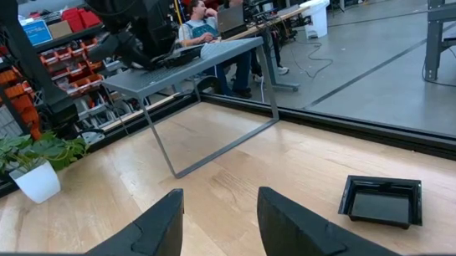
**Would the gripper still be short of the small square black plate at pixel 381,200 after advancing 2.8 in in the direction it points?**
yes

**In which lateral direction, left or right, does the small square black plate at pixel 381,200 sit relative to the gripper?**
right

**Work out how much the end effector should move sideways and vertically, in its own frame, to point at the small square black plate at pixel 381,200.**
7.0 in to the right, 3.3 in down

